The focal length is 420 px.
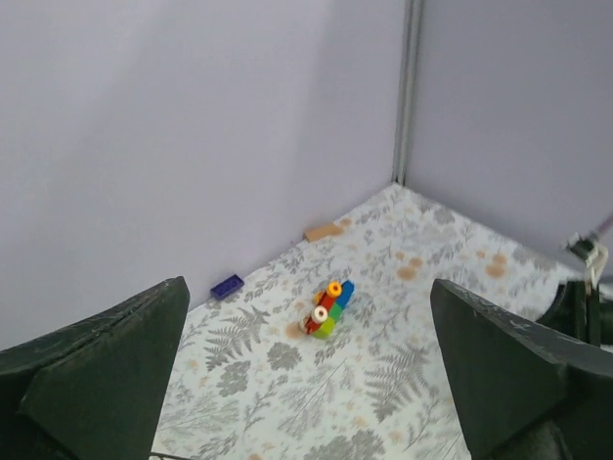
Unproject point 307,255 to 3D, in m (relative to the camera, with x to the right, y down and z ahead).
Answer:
(0.002, 0.057, 0.931)

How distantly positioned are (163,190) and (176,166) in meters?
0.043

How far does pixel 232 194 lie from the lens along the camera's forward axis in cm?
77.3

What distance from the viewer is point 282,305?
827 mm

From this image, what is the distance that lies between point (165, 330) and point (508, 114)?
0.874m

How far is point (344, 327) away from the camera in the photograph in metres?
0.777

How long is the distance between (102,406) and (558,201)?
93.4cm

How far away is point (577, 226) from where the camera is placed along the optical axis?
833 millimetres

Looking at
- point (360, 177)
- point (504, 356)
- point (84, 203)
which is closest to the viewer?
point (504, 356)

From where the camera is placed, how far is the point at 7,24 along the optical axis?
454 millimetres

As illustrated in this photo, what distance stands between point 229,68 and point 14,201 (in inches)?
13.84

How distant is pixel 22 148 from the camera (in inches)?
20.24

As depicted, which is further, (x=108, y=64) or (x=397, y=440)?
(x=397, y=440)

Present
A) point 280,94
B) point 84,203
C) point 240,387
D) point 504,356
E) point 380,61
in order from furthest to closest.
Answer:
point 380,61 → point 280,94 → point 240,387 → point 84,203 → point 504,356

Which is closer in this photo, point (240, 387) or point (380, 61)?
point (240, 387)

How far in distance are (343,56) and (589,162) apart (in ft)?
1.631

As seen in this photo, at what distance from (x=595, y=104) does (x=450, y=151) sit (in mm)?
313

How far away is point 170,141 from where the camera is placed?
2.108 ft

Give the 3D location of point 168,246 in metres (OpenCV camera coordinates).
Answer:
(-0.239, 0.028, 0.732)

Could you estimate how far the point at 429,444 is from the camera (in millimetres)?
607

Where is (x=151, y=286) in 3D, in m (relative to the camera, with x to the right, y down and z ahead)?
(-0.275, 0.100, 0.745)

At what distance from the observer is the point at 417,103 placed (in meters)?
0.981

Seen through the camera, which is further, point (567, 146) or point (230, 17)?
point (567, 146)
